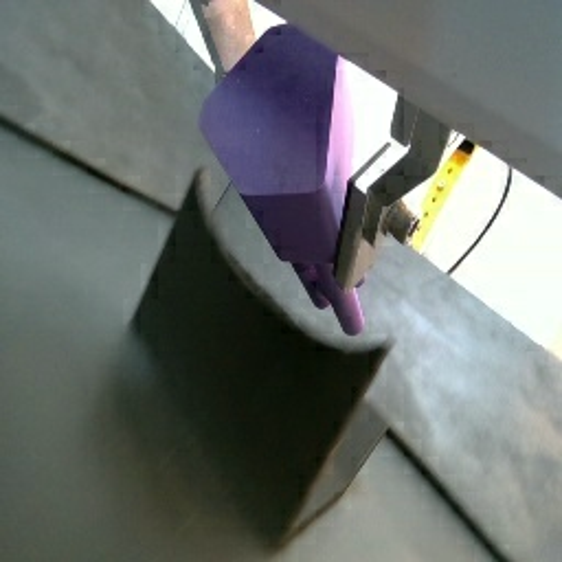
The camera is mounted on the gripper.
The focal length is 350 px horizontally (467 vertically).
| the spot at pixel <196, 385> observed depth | 0.163 m. |
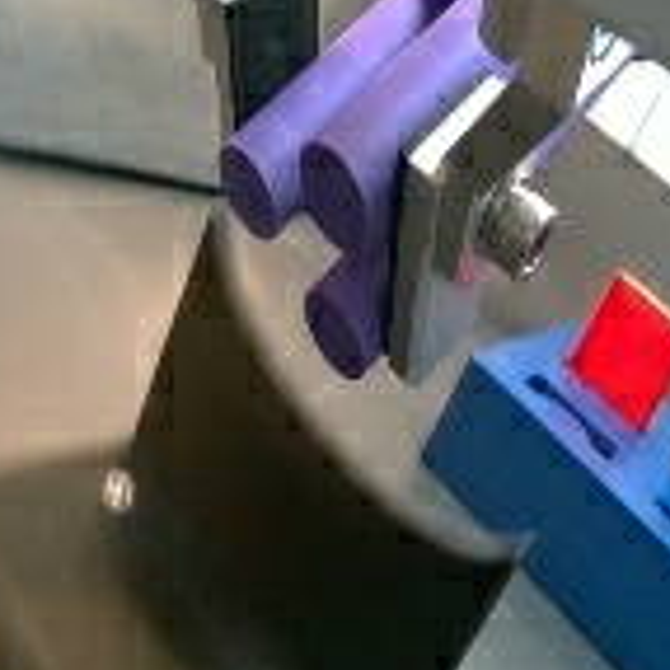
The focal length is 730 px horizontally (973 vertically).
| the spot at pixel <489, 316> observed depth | 0.618 m. |
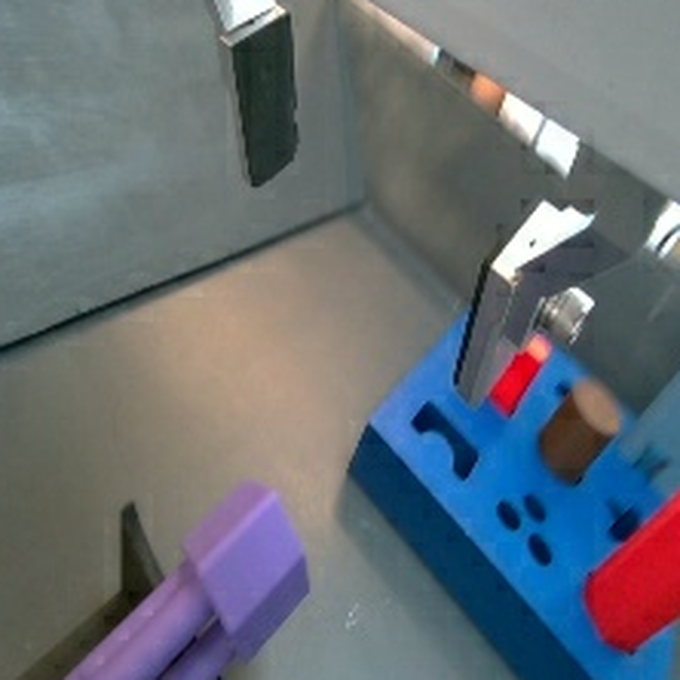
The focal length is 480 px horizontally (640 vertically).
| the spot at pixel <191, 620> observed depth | 0.194 m. |
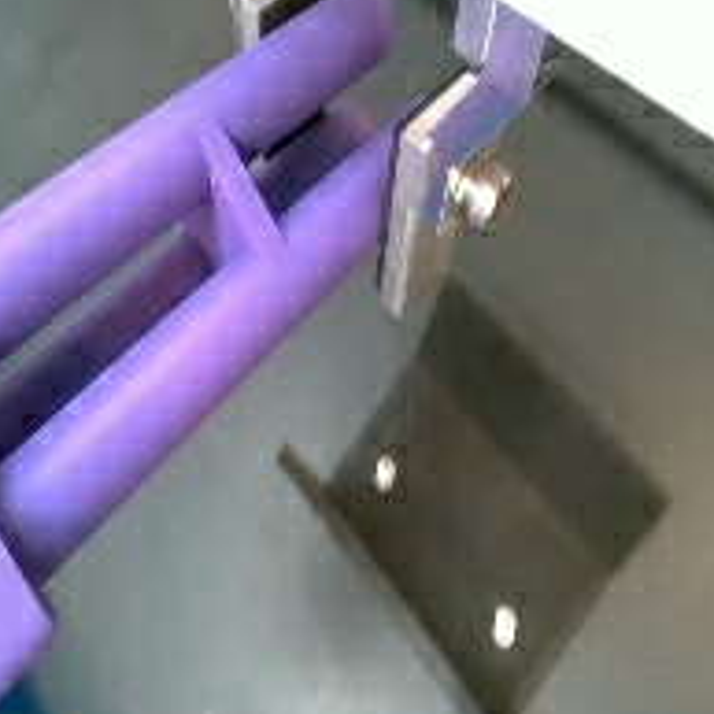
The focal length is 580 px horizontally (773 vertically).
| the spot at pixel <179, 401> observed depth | 0.102 m. |
